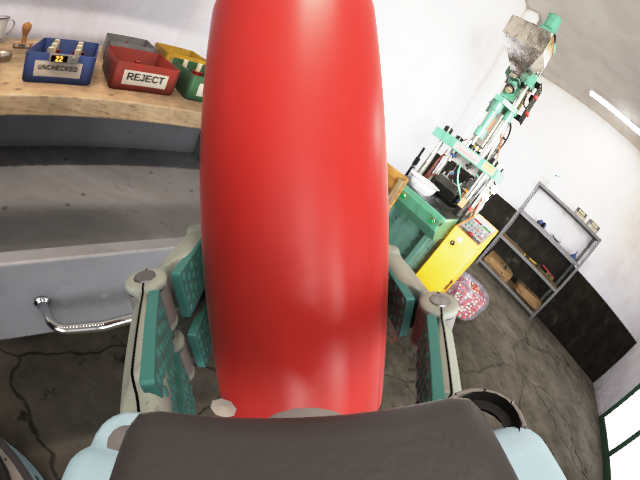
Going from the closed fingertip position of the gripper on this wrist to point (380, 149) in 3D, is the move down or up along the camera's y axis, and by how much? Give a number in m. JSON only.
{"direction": "up", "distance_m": 0.049}

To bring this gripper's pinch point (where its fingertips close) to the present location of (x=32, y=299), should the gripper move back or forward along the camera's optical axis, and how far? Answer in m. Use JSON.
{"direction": "forward", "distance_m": 0.067}

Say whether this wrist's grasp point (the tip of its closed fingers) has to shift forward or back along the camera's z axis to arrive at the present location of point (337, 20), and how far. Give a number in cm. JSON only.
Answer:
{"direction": "back", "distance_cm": 4.9}

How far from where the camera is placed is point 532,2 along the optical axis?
178.8 centimetres

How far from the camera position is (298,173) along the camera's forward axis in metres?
0.084

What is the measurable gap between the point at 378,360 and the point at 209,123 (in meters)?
0.106

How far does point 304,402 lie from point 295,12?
13.0 centimetres

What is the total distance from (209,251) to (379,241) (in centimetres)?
5.8

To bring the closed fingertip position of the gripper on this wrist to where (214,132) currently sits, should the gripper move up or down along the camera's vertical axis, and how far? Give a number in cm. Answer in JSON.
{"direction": "up", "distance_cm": 5.3}

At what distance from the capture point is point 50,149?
43.5cm

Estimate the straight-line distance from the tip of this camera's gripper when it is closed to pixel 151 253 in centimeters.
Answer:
22.1

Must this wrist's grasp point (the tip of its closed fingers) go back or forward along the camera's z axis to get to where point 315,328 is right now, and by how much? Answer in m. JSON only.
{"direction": "back", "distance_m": 0.042}

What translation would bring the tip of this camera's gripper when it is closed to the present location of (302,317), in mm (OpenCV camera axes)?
(5, 6, -43)

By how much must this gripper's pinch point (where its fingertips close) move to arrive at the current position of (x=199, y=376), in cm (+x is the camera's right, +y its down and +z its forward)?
(-44.8, 50.3, 86.8)

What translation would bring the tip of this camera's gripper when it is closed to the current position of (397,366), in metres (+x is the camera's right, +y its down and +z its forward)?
(0.451, 0.701, 1.432)

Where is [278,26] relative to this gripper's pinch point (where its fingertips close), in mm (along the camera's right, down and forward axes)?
(-3, -86, -52)

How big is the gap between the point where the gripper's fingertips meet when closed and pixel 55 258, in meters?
0.242

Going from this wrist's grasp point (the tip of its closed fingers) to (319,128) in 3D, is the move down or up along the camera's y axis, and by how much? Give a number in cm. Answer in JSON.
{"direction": "up", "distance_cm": 5.0}

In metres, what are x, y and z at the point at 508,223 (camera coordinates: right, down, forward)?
(2.590, -0.227, 3.561)

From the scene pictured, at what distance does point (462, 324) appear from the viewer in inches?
91.15
